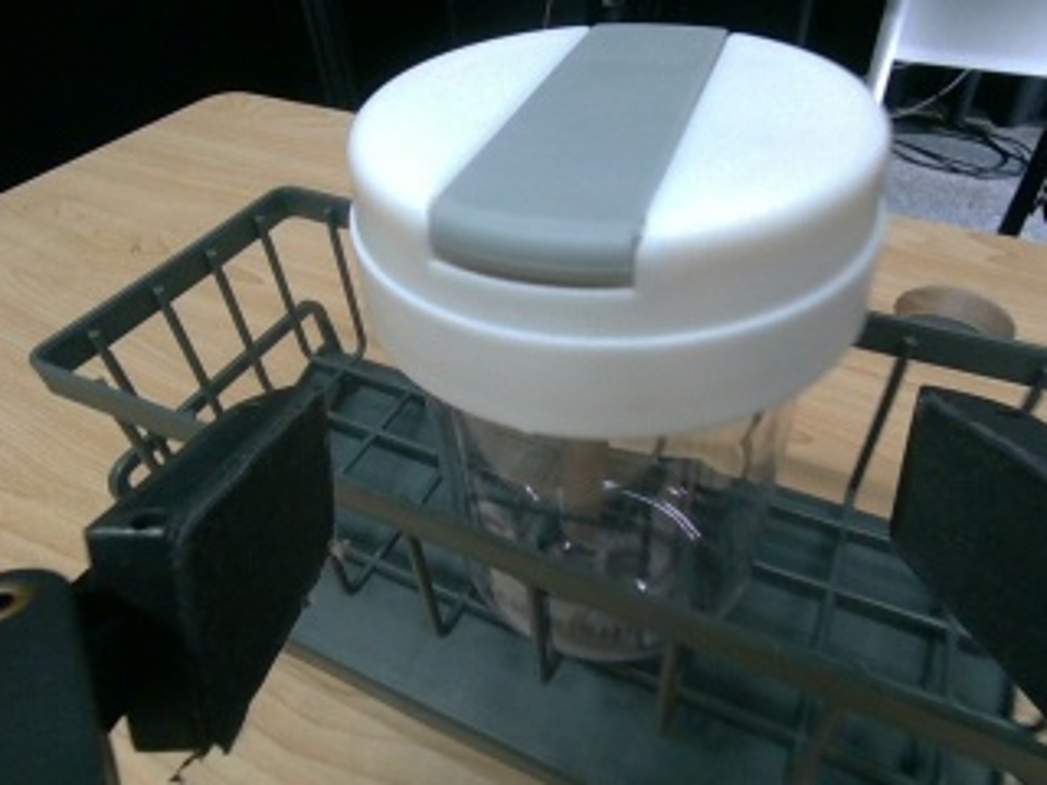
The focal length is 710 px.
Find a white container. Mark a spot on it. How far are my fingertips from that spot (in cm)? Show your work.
Where the fingertips would meet: pixel (598, 433), depth: about 11.2 cm
White container: pixel (616, 217), depth: about 8.1 cm
Forward = object depth - fingertip depth = 8.1 - 11.2 = -3.1 cm
Right of the fingertips: about 0.0 cm
Down from the fingertips: about -2.6 cm
Total distance = sqrt(forward^2 + right^2 + down^2) = sqrt((-3.1)^2 + 0.0^2 + (-2.6)^2) = 4.0 cm
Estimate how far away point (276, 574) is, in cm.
7.8
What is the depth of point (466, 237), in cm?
8.3
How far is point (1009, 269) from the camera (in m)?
0.34
